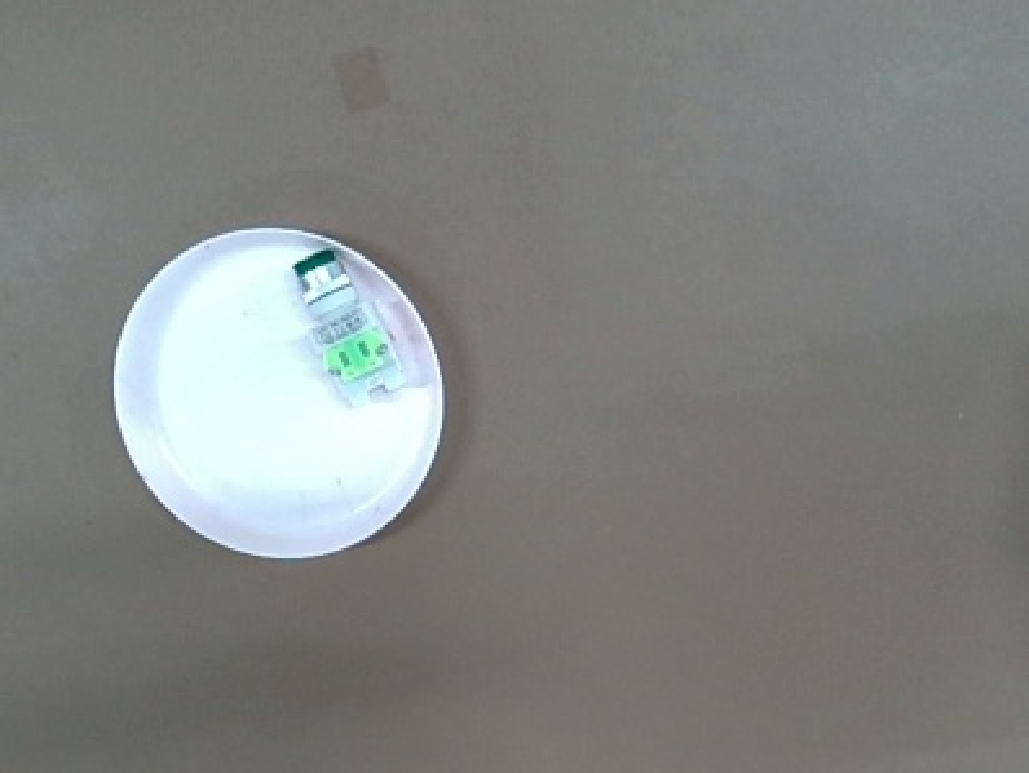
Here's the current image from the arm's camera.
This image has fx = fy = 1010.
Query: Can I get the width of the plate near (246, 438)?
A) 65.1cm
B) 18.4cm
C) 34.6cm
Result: B
